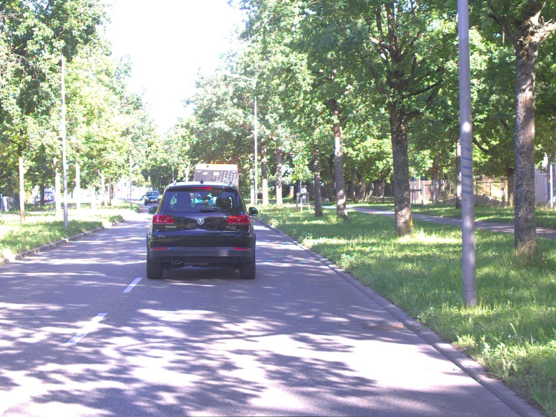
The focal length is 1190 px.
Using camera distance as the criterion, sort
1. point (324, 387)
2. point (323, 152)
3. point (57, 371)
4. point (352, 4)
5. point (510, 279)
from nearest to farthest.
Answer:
point (324, 387), point (57, 371), point (510, 279), point (352, 4), point (323, 152)

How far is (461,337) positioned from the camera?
11.8 m

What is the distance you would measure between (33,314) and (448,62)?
16.6 metres

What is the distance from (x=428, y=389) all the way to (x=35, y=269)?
16.1 metres

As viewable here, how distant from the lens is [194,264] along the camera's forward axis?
19013mm

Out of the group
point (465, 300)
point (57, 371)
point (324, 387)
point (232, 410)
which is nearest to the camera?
point (232, 410)

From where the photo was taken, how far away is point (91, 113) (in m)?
59.8

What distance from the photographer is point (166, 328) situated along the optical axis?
13.3m

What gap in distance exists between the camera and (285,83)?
4723 centimetres

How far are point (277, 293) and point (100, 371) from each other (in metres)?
7.69

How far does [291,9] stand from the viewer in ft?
95.0

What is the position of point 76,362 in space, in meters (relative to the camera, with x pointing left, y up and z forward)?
(1.78, -1.36, 10.56)

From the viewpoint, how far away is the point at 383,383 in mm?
9545

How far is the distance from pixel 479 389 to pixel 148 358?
3.16 m

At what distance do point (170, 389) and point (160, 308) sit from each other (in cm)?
619

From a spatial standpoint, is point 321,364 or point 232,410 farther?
point 321,364

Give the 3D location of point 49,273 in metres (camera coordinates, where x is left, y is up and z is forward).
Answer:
(4.41, -1.25, 22.96)

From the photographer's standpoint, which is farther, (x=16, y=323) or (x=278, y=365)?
(x=16, y=323)

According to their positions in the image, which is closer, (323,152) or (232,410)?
(232,410)

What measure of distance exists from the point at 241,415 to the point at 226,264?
10.9 m

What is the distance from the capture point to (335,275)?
21228 millimetres

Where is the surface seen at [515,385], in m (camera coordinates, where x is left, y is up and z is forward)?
(-1.79, -1.33, 9.00)

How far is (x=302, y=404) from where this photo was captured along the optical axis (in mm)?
8687
